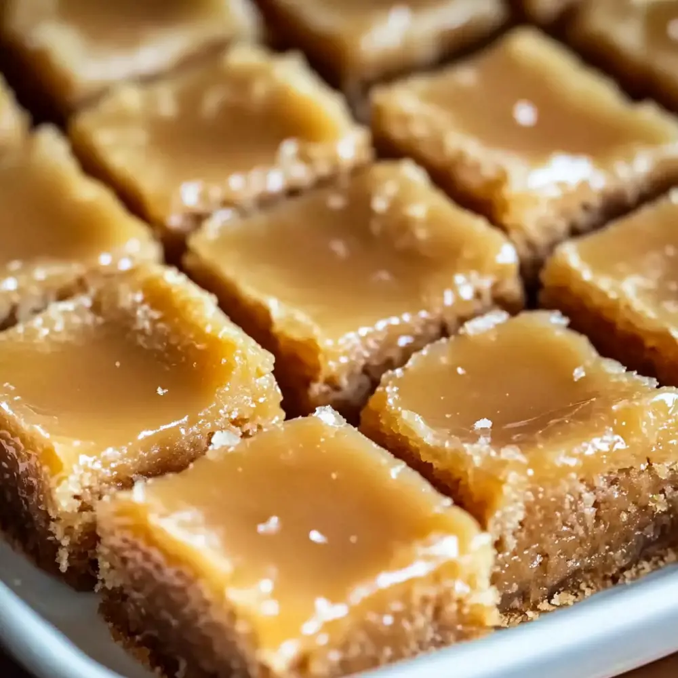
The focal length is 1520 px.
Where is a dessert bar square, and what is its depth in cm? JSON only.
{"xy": [352, 280], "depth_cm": 25.4}
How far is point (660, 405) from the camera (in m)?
0.227
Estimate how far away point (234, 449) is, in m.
0.220
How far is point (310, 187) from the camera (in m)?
0.278
